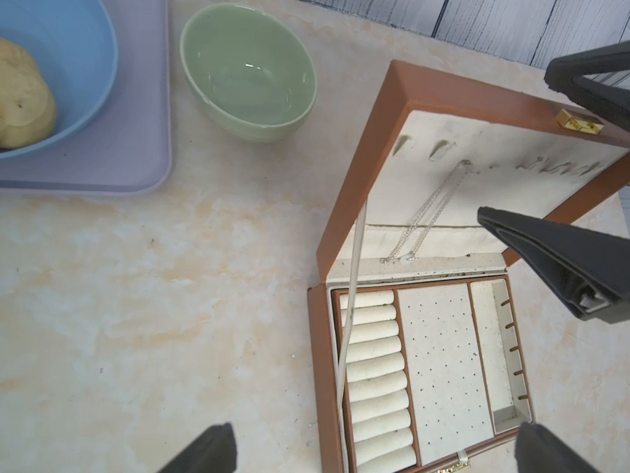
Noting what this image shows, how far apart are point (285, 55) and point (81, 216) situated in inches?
8.83

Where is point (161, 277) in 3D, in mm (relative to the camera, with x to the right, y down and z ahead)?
(-128, 35, 287)

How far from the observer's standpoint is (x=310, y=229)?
0.33m

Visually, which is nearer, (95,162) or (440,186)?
(440,186)

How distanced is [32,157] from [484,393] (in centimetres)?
43.5

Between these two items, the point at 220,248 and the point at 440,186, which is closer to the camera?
the point at 440,186

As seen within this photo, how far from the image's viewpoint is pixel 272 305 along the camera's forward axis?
304 millimetres

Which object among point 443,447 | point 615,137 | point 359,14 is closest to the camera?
point 615,137

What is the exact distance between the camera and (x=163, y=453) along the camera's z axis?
0.26 m

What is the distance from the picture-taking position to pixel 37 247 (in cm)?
27.2

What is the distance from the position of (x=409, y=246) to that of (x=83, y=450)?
0.29 meters

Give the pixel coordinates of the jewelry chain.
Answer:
(428, 205)

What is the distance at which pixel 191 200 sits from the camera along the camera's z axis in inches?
12.17

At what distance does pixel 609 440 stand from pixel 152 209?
2.182 ft

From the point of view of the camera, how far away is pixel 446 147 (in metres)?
0.16

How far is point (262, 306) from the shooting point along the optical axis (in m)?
0.30

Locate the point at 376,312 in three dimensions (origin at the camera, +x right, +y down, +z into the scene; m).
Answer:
(0.057, 0.064, 0.262)

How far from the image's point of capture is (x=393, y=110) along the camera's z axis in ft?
0.44
